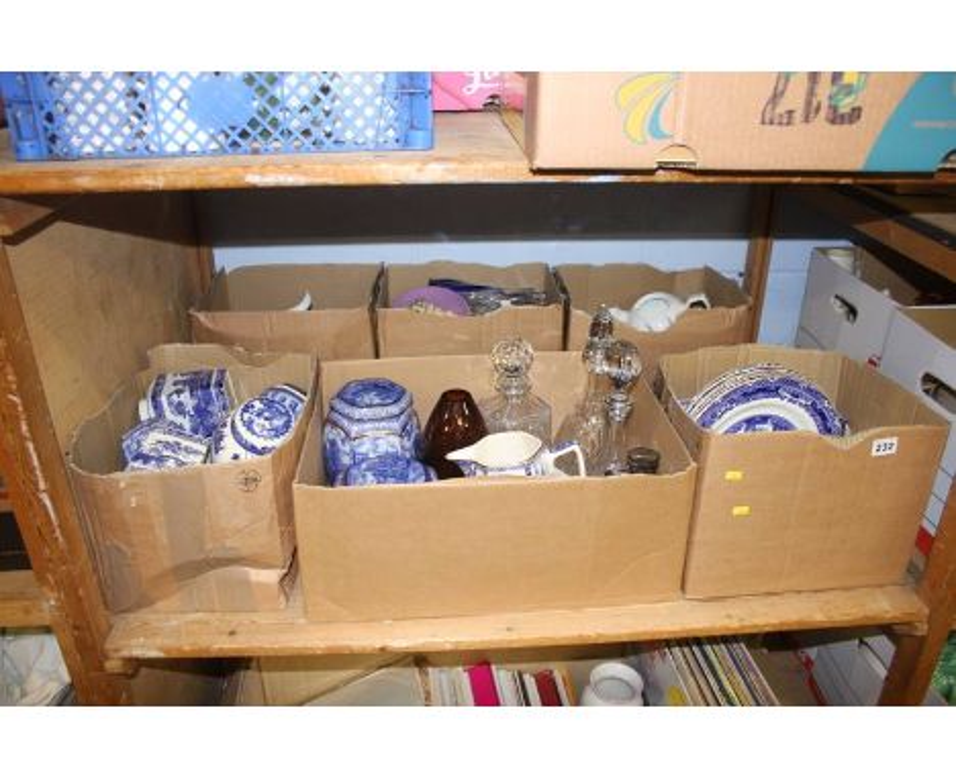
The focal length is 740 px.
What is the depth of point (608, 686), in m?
1.35
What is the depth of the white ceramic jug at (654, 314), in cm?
128.4
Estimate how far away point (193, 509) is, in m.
0.88
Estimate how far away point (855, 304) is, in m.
1.28
